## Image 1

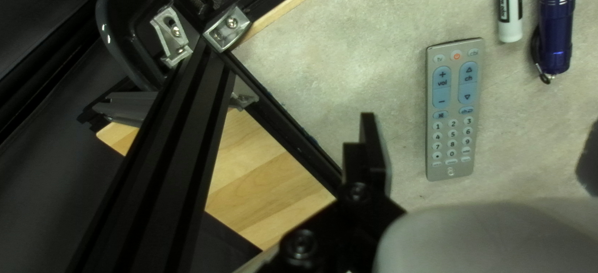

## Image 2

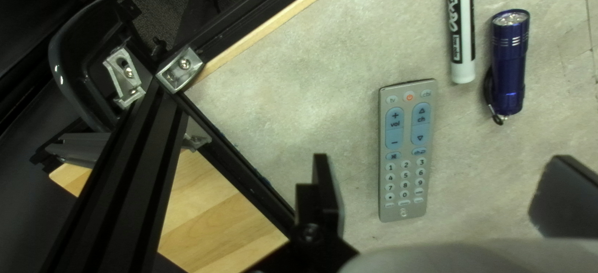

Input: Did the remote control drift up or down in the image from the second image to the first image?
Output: Up
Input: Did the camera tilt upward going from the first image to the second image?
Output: Yes
